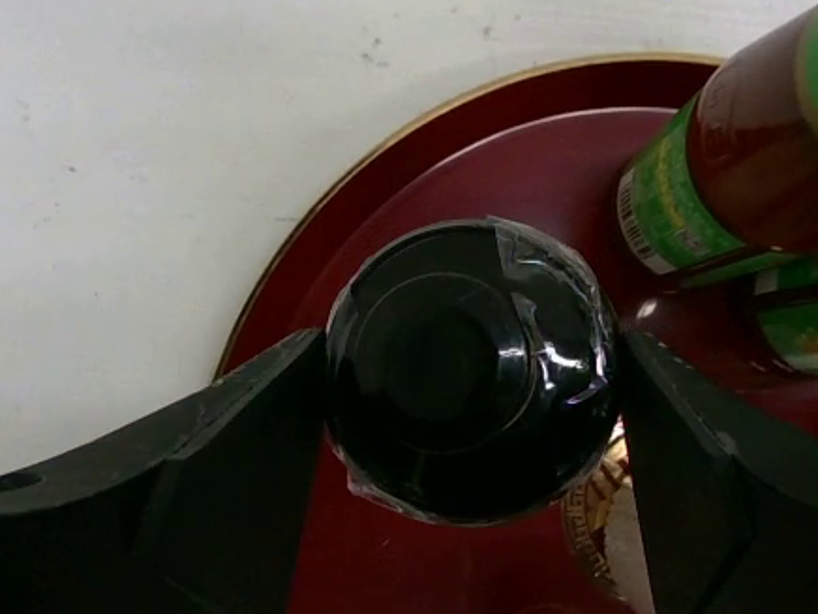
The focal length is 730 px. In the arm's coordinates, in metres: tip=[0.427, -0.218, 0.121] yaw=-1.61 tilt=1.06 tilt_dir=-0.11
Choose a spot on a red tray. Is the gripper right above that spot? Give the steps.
Red tray: pixel (411, 613)
Spot straight below the gripper: (473, 349)
Gap right in the image ≈ -0.010 m
Gap up in the image ≈ -0.079 m
Image right, in the arm's axes = (cos(yaw), sin(yaw)) = (cos(-1.61), sin(-1.61)) = (-0.039, -0.999)
Image up, in the arm's axes = (-sin(yaw), cos(yaw)) = (0.999, -0.039)
Move = gap right × image right + gap up × image up = -0.010 × (-0.039, -0.999) + (-0.079) × (0.999, -0.039) = (-0.079, 0.013) m
New position = tip + move = (0.427, -0.218) + (-0.079, 0.013) = (0.348, -0.205) m
Length of the move = √((-0.079)² + 0.013²) = 0.080 m
Lined up (within 0.02 m)? 0.080 ≥ 0.02, so no
